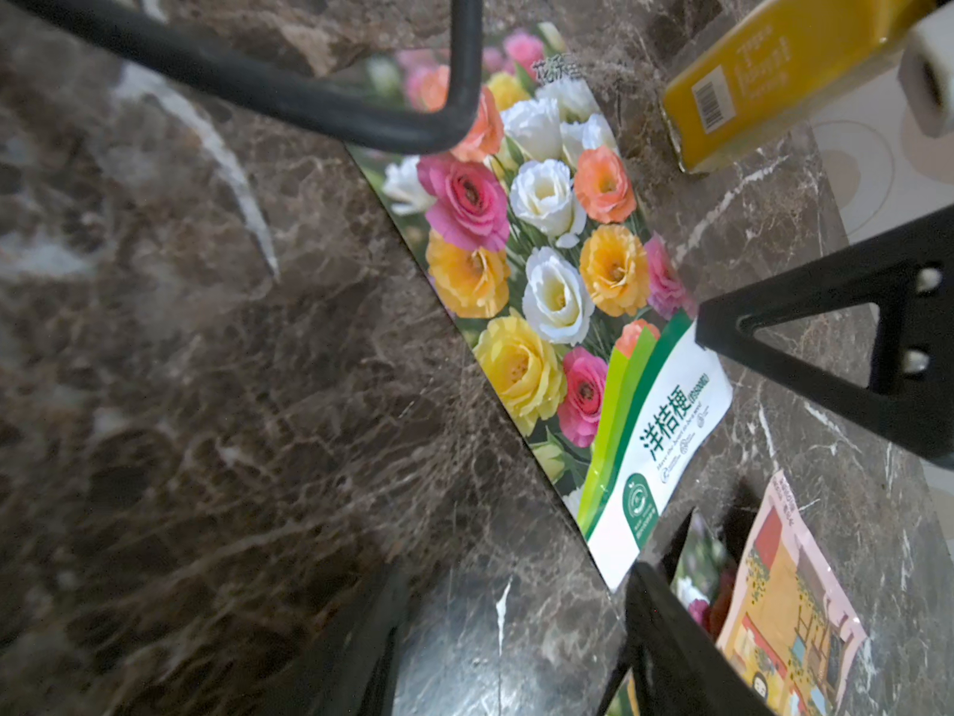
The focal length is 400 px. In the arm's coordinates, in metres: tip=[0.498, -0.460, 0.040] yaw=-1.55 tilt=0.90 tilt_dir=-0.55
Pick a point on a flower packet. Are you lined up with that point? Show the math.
Flower packet: pixel (516, 214)
Where the gripper would land, going straight down: (469, 567)
Error right in the image ≈ 0.014 m
Error up in the image ≈ 0.106 m
Image right, in the arm's axes = (cos(yaw), sin(yaw)) = (cos(-1.55), sin(-1.55)) = (0.021, -1.000)
Image up, in the arm's axes = (-sin(yaw), cos(yaw)) = (1.000, 0.021)
Move = error right × image right + error up × image up = 0.014 × (0.021, -1.000) + 0.106 × (1.000, 0.021) = (0.106, -0.012) m
Target = tip + move = (0.498, -0.460) + (0.106, -0.012) = (0.604, -0.472) m
Distance to move = √(0.106² + (-0.012)²) = 0.107 m
Lined up (within 0.02 m)? 0.107 ≥ 0.02, so no
